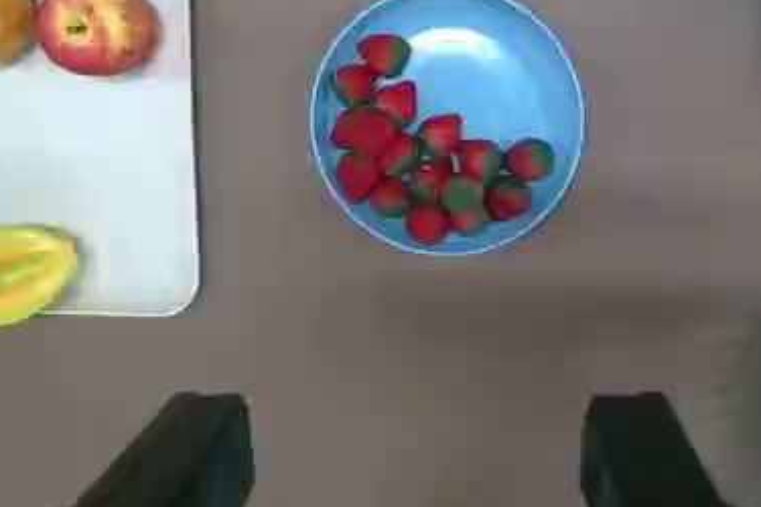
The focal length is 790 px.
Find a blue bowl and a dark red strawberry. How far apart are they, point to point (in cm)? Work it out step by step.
Blue bowl: pixel (488, 63), depth ≈ 57.9 cm
Dark red strawberry: pixel (356, 175), depth ≈ 57.1 cm
Difference across the image ≈ 12.6 cm
Depth difference = 57.9 - 57.1 = 0.8 cm
Distance = √(difference across the image² + depth difference²) = √(12.6² + 0.8²) = 12.6 cm
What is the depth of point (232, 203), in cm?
60.7
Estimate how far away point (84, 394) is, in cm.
63.6
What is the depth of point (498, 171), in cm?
57.1
